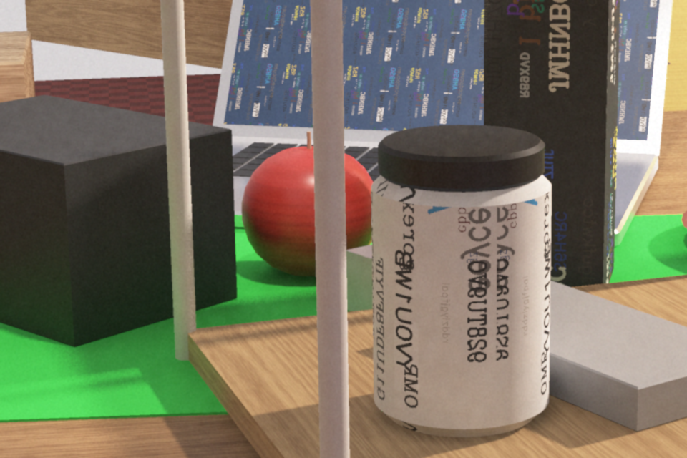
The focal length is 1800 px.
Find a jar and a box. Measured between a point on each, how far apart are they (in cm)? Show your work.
Jar: pixel (461, 279), depth ≈ 74.5 cm
Box: pixel (104, 219), depth ≈ 94.3 cm
Offset in the image plane ≈ 17.6 cm
Depth offset = 94.3 - 74.5 = 19.8 cm
Distance = sqrt(offset in the image plane^2 + depth offset^2) = sqrt(17.6^2 + 19.8^2) = 26.5 cm
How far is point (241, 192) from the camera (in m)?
1.23
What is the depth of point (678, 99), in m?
2.38
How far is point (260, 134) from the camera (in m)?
1.41
